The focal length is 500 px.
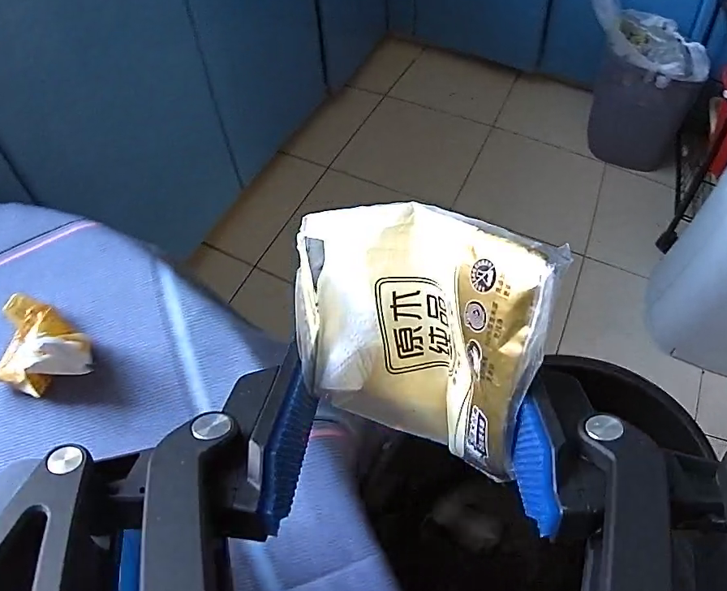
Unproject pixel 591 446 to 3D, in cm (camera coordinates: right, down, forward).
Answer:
(3.7, 2.6, 7.5)

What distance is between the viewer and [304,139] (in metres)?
1.164

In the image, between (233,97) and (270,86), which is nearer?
(233,97)

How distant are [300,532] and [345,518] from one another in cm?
1.9

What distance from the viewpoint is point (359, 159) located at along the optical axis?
1.124 metres

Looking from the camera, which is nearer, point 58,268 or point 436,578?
point 58,268

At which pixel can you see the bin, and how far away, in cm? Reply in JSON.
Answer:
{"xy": [641, 391], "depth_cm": 26.8}

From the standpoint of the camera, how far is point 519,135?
1143 millimetres

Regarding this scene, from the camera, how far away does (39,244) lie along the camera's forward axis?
10.37 inches

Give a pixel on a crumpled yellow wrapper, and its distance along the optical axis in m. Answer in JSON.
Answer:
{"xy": [37, 356], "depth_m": 0.185}

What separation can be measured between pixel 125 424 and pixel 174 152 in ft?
2.277

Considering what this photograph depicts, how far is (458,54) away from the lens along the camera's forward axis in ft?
4.364

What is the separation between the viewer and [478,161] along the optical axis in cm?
110.5

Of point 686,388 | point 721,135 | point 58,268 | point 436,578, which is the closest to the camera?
point 58,268

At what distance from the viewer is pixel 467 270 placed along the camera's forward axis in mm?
92

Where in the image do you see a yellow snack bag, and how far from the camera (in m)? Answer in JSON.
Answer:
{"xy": [426, 319], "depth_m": 0.098}

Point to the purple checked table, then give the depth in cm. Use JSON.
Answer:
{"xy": [147, 334], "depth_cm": 23.1}

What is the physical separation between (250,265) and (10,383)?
30.67 inches

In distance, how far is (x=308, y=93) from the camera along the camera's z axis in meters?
1.110

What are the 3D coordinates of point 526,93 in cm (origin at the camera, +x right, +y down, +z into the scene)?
(44.2, -53.9, 122.6)

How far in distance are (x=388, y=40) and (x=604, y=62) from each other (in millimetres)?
698
